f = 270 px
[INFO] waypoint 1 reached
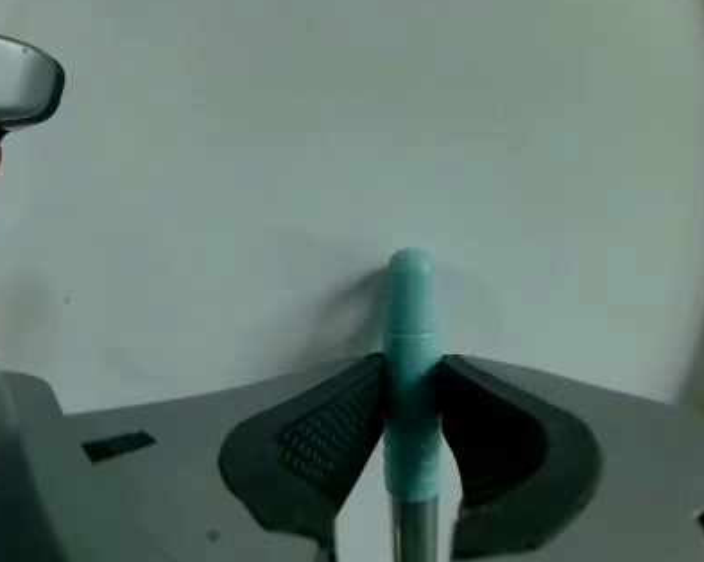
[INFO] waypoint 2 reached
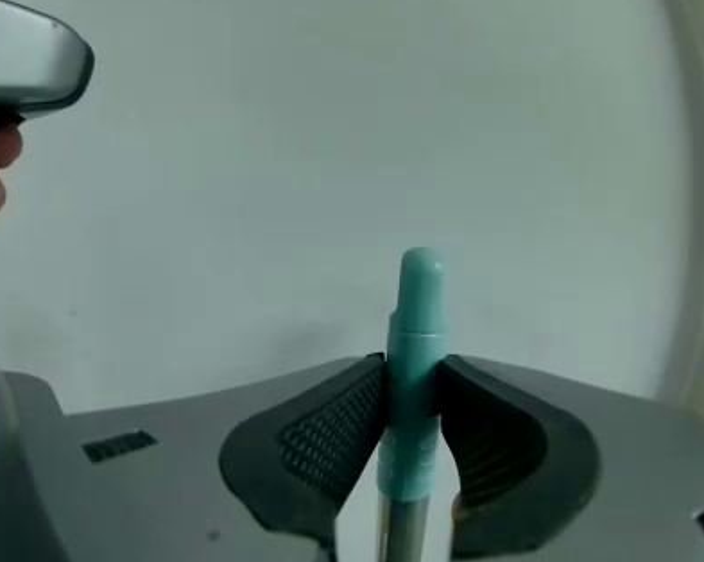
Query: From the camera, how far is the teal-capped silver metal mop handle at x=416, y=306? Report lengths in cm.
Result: 10.0 centimetres
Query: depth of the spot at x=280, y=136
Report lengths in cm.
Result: 13.6 centimetres
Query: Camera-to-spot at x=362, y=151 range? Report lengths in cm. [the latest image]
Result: 13.0 centimetres
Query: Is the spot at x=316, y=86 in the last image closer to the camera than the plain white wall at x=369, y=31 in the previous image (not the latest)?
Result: No
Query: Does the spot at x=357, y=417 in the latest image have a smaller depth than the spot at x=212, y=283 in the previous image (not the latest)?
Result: Yes
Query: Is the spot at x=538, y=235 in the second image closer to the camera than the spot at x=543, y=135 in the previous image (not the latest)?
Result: No
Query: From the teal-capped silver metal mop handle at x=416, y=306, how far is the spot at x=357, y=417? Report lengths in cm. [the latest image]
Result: 4.5 centimetres
